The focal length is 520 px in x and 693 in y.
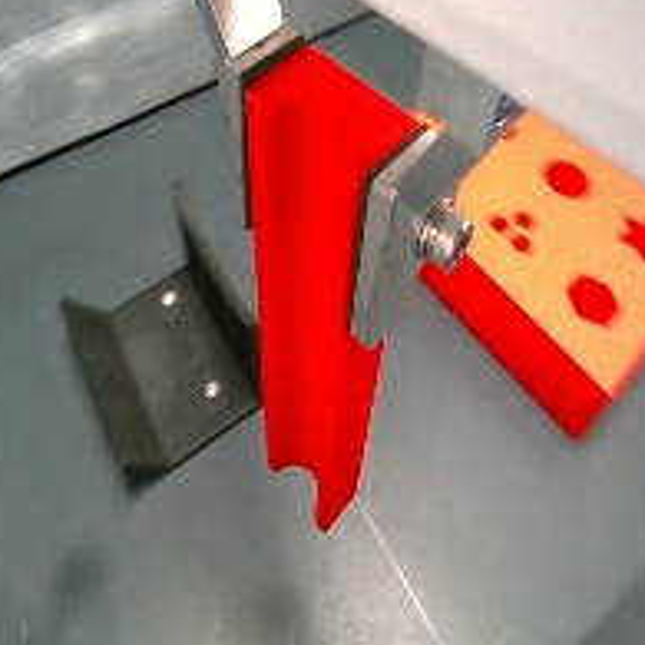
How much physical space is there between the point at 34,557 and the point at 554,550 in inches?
13.28

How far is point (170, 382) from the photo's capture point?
37.5cm

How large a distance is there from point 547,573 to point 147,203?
391 mm

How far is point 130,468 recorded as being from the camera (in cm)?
34.9

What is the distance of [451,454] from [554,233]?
151 mm

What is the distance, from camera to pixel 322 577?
1.060 feet

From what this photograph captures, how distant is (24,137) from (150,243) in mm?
158

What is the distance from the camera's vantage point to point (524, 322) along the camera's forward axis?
1.224 feet

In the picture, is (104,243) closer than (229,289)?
No

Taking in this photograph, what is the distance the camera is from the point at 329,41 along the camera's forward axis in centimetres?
60.9

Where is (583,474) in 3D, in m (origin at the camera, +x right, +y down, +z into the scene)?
(0.181, 0.080, 0.369)

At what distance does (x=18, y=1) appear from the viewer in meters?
0.465

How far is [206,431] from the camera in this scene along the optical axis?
1.177 feet

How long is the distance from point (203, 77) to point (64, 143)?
15.0 centimetres

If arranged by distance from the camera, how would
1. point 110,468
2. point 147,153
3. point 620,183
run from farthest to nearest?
point 147,153, point 620,183, point 110,468

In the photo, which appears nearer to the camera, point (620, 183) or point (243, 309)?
point (243, 309)

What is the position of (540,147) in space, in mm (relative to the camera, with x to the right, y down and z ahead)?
(183, -110, 453)

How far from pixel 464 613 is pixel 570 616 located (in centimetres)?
6.5

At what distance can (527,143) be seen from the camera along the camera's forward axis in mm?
454

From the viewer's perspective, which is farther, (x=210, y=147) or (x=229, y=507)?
(x=210, y=147)

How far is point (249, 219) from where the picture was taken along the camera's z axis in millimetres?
159

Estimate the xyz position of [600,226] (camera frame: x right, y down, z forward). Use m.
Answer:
(0.211, -0.054, 0.411)

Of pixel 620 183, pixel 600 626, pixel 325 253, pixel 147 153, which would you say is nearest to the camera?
pixel 325 253
